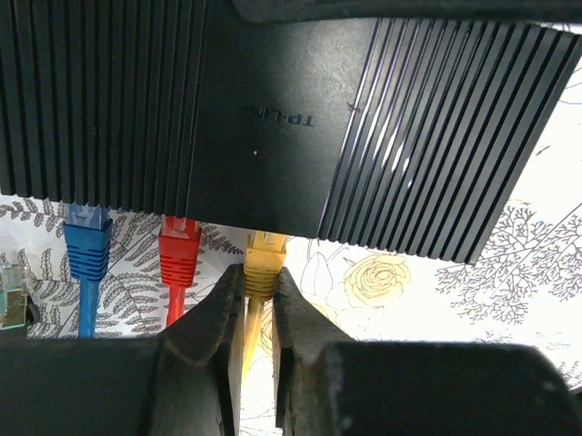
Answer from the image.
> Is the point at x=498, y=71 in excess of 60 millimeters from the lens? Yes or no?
yes
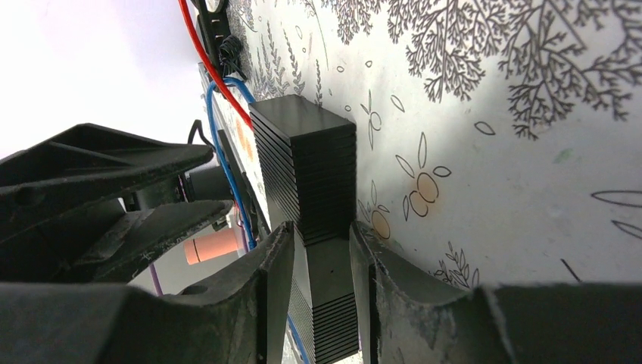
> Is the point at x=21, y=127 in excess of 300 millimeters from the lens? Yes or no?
yes
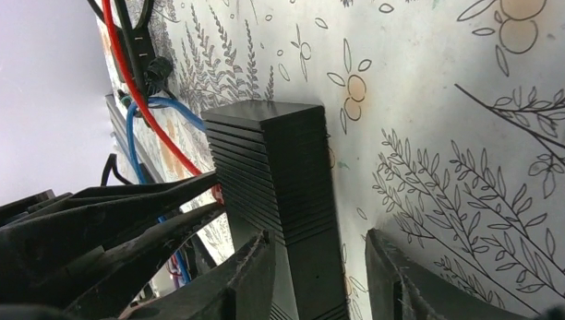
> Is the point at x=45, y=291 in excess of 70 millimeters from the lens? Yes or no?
yes
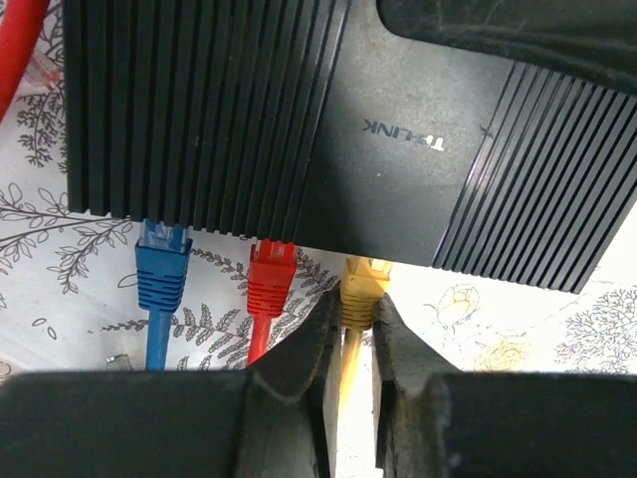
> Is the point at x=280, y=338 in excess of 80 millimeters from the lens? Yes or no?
yes
